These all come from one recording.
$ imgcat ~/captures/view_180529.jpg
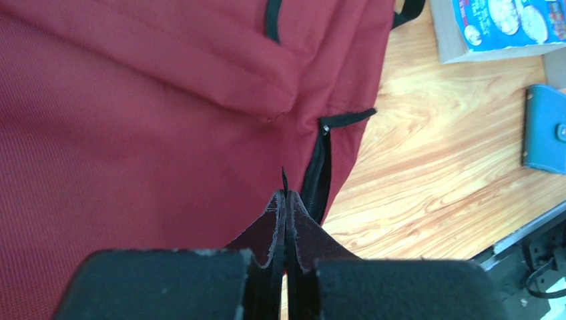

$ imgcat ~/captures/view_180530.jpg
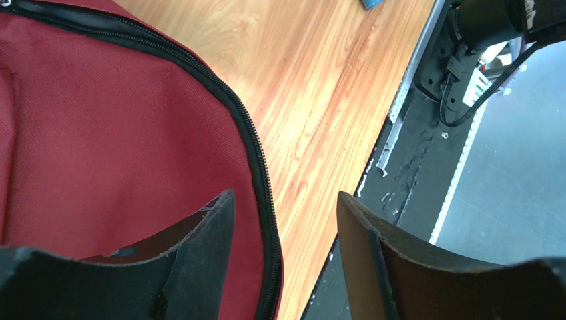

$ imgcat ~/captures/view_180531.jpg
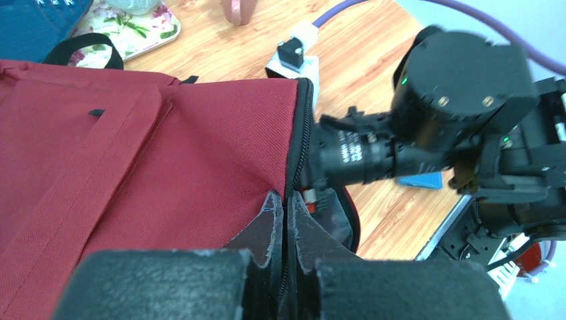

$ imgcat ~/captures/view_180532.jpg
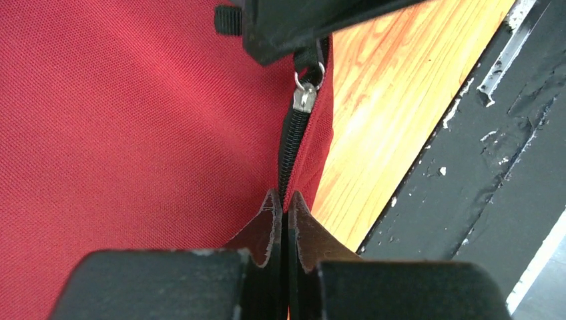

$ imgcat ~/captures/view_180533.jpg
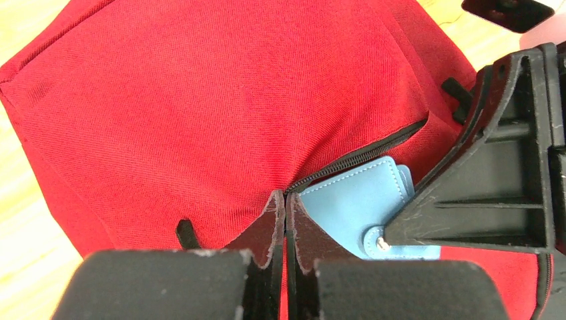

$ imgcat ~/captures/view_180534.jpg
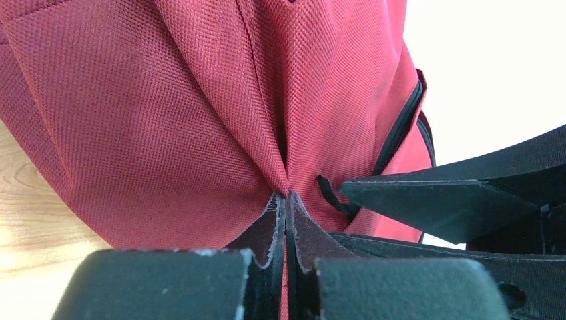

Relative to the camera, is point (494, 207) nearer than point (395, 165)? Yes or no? Yes.
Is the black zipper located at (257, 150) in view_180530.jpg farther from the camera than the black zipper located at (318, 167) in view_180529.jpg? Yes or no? No.
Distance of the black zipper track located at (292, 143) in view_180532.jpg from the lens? Approximately 133 millimetres.
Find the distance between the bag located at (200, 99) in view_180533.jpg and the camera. Approximately 169 millimetres.
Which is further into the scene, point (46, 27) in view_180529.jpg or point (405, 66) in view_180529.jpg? Point (405, 66) in view_180529.jpg.
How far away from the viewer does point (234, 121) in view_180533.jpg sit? Approximately 169 millimetres.
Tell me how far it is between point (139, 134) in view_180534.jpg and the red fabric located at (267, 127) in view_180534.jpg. Approximately 49 millimetres.
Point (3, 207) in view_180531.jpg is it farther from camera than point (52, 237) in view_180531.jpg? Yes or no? Yes.
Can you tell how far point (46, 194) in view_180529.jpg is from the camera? Approximately 159 millimetres.
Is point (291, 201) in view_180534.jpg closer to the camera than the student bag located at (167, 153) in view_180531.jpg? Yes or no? Yes.
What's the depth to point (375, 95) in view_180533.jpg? Approximately 198 millimetres.
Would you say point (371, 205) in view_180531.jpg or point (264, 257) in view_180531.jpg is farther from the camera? Point (371, 205) in view_180531.jpg.
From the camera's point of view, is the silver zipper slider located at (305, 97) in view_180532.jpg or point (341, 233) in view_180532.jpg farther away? Point (341, 233) in view_180532.jpg.
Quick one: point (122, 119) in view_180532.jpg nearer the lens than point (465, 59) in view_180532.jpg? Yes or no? Yes.
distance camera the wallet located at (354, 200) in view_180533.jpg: Approximately 184 millimetres.
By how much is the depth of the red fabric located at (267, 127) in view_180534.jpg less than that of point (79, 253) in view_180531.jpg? 90 millimetres.
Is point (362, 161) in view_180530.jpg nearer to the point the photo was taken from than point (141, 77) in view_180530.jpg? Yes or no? No.
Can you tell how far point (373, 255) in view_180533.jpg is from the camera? Approximately 180 millimetres.
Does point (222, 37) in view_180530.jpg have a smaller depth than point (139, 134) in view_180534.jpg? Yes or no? No.
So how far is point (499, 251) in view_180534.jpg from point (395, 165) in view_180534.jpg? Approximately 79 millimetres.
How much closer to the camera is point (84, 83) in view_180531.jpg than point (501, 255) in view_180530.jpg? 55 millimetres.
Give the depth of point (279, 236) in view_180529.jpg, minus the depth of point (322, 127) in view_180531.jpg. -140 millimetres.
